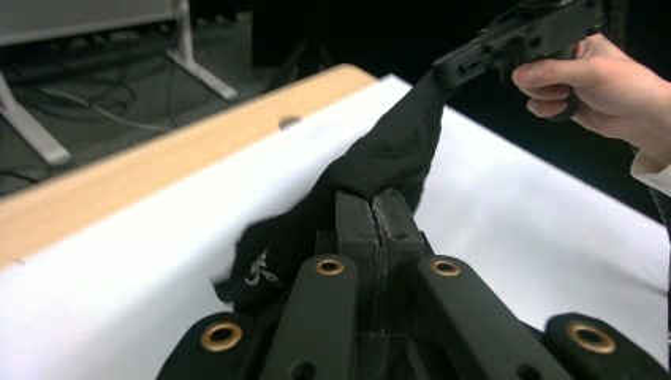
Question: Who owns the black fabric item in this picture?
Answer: The photo can't tell me who owns it.

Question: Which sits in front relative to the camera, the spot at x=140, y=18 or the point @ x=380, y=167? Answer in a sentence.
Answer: Checking the spot at x=140, y=18 against the point @ x=380, y=167, the one with less depth is the point @ x=380, y=167.

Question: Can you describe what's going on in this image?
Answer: A black gripper holds one part of a dark fabric item above a white table, while a person's hand holds another black gripping tool at the fabric's other end.

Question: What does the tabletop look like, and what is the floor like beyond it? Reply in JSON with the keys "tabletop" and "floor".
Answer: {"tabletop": "white surface with a light wood-coloured strip along one side", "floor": "dark, with cables lying on it"}

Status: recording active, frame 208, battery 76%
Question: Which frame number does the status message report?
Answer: The status message reports frame 208.

